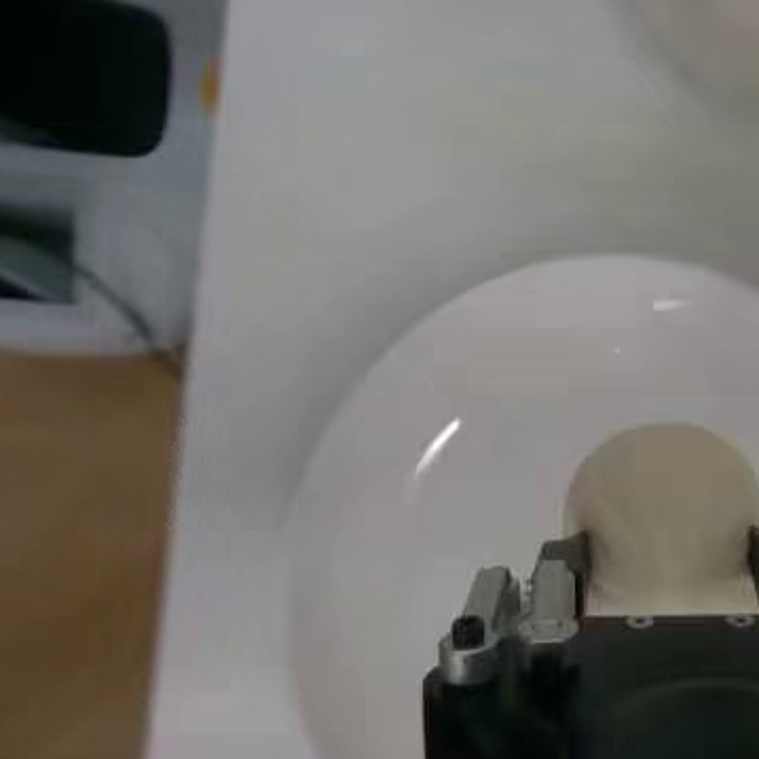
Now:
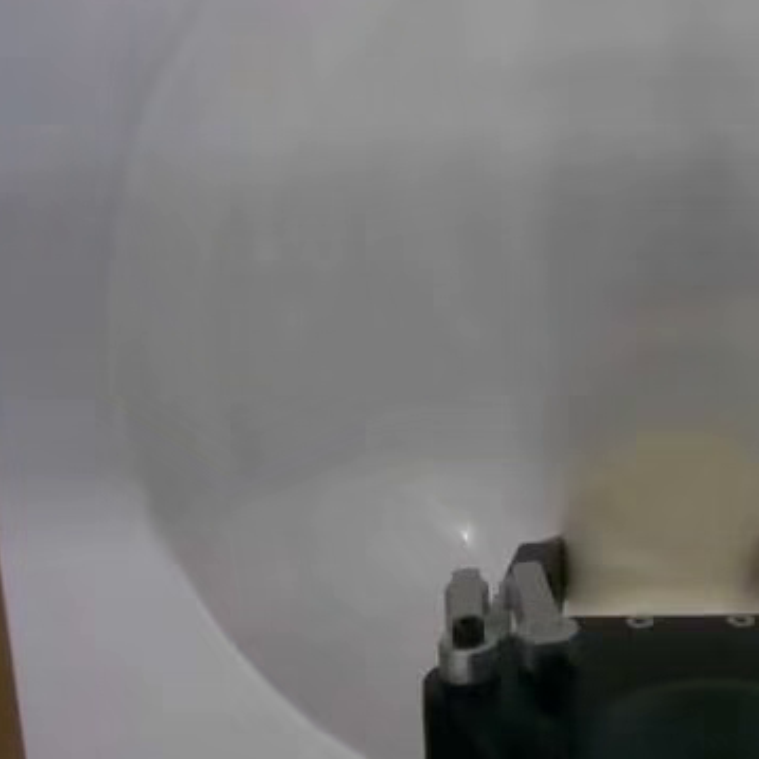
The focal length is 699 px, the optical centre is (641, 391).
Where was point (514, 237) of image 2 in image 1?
[544, 502]
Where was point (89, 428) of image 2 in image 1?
[243, 593]
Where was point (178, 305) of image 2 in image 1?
[326, 527]
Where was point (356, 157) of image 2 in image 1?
[453, 443]
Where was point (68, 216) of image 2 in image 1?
[260, 455]
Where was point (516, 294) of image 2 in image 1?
[539, 538]
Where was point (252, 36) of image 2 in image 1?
[406, 370]
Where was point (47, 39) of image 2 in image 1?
[274, 345]
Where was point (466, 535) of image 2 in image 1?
hidden
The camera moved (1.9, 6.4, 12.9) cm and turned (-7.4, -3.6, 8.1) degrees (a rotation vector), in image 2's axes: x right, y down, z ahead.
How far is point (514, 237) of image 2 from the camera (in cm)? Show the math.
Same point in image 1: (544, 502)
Lens distortion: small
Without the rotation = (544, 502) rotated by (7.4, 3.6, -8.1) degrees = (599, 420)
Disparity in y = 420 - 237 = 183 px
Pixels from centre = 420 - 391 = 29 px
Depth = (focal length * move down - pixels from centre * move ahead) / disparity = (699 * 6.4 - 29 * 12.9) / 183 = (4473.6 - 374.1) / 183 = 4099.5 / 183 = 22.4 cm
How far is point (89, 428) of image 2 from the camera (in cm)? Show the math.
Same point in image 1: (243, 593)
Lens distortion: too large to triangulate
Depth by eye ≈ 21.6 cm
